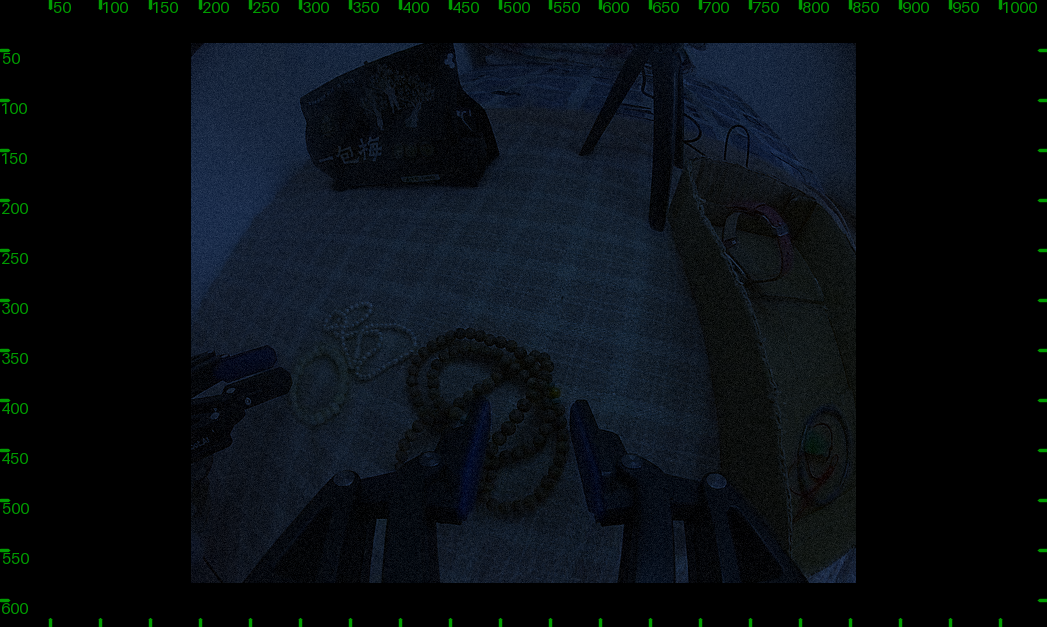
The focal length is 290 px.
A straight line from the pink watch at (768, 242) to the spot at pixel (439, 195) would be 12.5 inches long.
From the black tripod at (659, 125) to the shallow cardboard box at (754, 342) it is 7.1 inches.
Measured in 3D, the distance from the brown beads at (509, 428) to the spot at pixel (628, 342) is 3.3 inches.
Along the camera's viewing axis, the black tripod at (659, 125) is 6.8 inches out.
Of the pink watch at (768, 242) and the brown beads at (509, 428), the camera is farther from the pink watch.
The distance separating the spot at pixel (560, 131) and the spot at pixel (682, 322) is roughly 11.1 inches.
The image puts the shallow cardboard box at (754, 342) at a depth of 3.6 inches.
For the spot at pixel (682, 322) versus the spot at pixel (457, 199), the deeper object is the spot at pixel (457, 199).
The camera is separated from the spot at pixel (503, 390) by 6.0 inches.
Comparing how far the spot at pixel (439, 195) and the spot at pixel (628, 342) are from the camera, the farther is the spot at pixel (439, 195).
